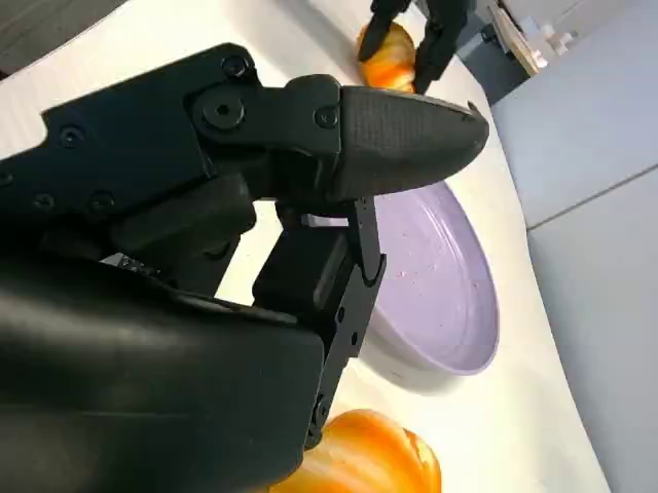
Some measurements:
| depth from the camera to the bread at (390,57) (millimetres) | 401 |
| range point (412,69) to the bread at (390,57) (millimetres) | 27 |
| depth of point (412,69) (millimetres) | 408 |
